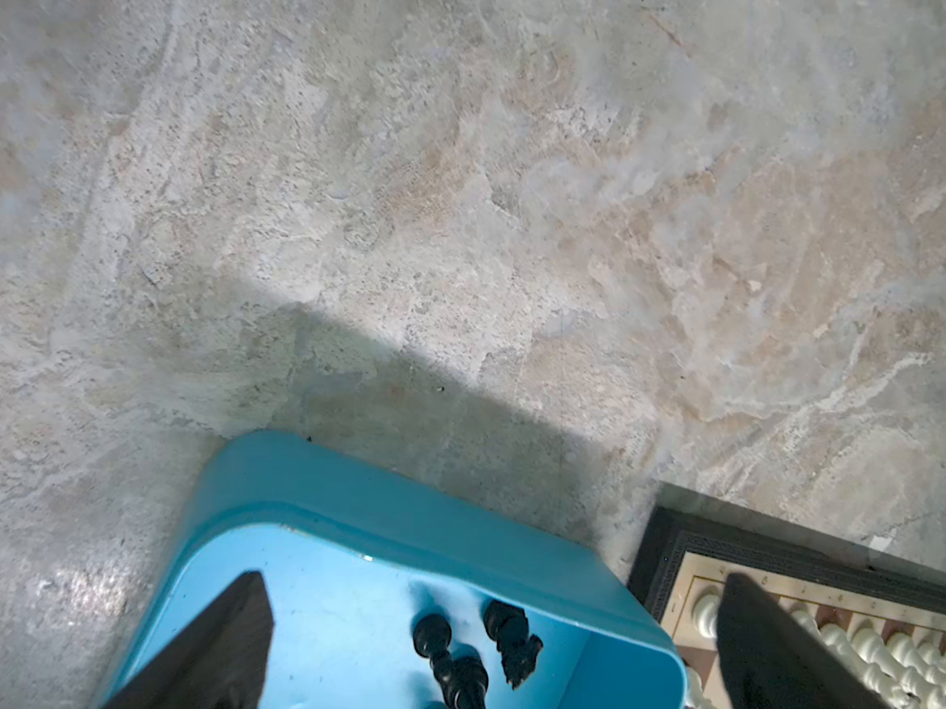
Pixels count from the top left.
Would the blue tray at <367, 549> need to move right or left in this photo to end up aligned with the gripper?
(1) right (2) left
1
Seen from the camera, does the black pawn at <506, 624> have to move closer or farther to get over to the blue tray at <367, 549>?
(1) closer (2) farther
1
